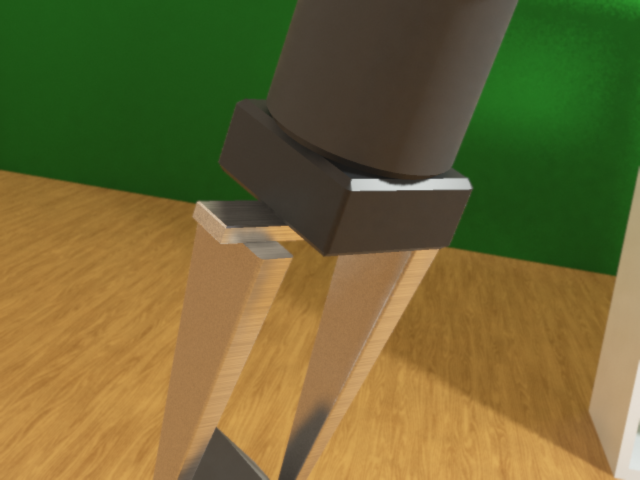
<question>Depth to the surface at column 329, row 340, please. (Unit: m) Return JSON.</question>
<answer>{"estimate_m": 0.401}</answer>
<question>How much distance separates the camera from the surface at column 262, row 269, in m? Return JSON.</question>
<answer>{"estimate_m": 0.329}</answer>
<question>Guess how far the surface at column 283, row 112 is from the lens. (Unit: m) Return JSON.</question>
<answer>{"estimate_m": 0.329}</answer>
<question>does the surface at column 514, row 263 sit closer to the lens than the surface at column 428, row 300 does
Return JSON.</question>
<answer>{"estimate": false}</answer>
